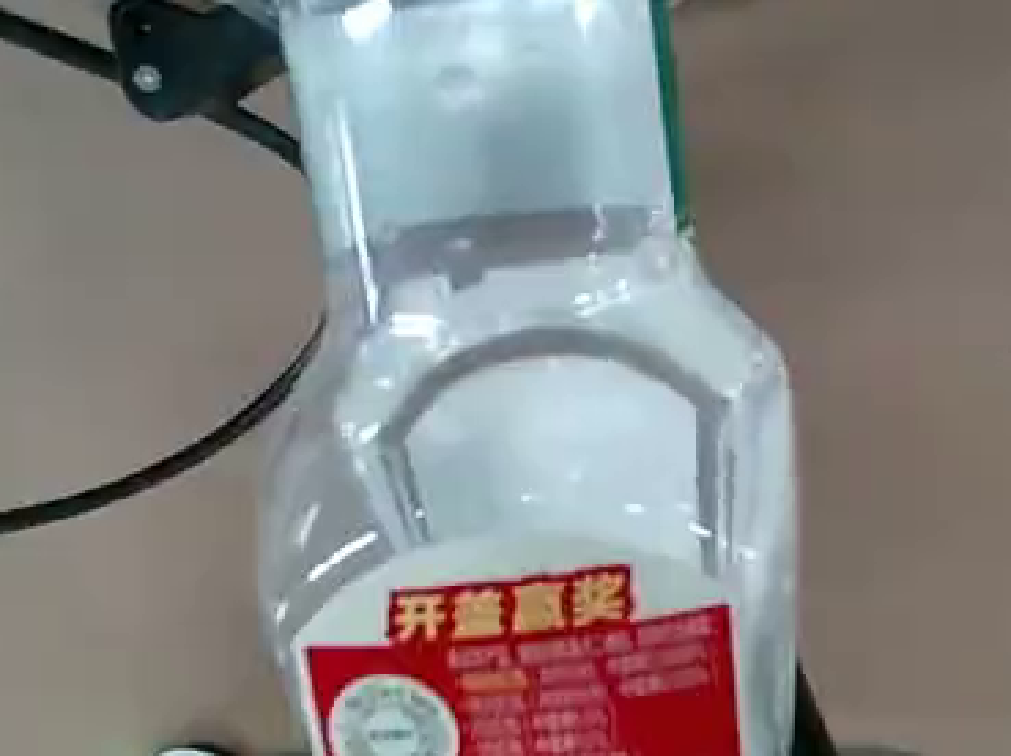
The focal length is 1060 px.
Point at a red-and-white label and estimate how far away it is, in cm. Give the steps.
Position in the image: (527, 738)
Endpoints: (325, 751), (734, 714)
Apparent span = √((734 - 325)² + (751 - 714)²) = 411 px
Real span ≈ 4.0 cm
Depth = focal length · real span / apparent span = 1060 · 4.0 / 411 = 10.3 cm
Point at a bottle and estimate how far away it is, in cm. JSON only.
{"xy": [532, 532], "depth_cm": 10.0}
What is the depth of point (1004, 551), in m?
0.55
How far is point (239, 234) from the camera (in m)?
0.63
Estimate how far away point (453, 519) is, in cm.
10.0
